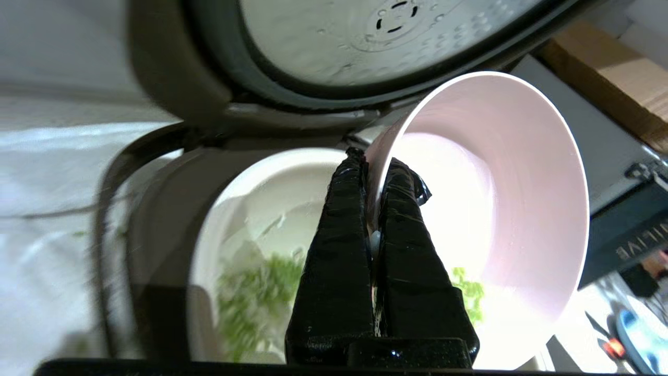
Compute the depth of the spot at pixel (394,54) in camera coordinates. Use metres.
About 0.235 metres.

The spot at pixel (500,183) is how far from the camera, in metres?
About 0.204 metres.

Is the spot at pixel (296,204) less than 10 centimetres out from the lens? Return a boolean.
False

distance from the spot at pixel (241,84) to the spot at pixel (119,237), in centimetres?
About 10.8 centimetres.

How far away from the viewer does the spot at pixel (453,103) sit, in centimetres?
About 17.4 centimetres.

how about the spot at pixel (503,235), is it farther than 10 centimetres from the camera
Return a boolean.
True

